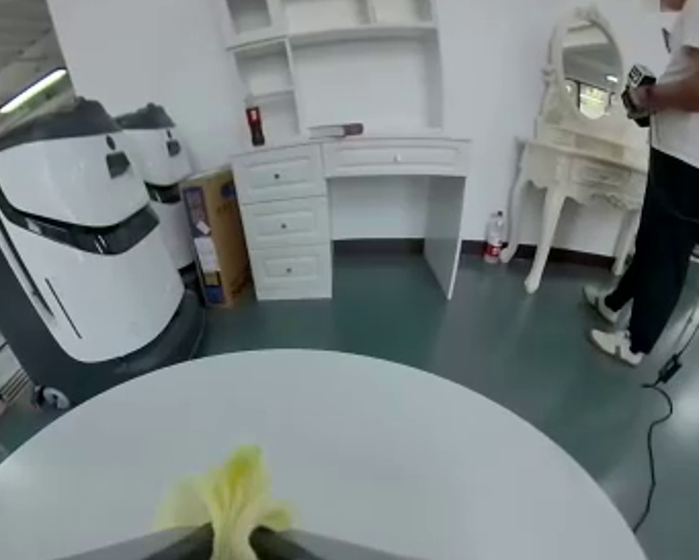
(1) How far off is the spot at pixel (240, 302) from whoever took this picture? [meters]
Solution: 1.605
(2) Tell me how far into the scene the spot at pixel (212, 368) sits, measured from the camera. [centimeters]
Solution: 23.9
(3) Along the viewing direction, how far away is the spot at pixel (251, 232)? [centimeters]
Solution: 144.4
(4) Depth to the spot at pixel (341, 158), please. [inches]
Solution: 53.3
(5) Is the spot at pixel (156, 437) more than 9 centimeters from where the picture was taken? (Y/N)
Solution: Y
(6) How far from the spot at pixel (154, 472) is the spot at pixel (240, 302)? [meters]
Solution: 1.527
